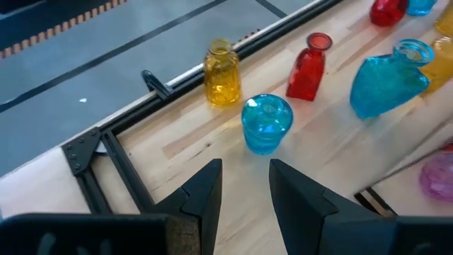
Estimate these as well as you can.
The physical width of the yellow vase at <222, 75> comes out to 5.3 centimetres.
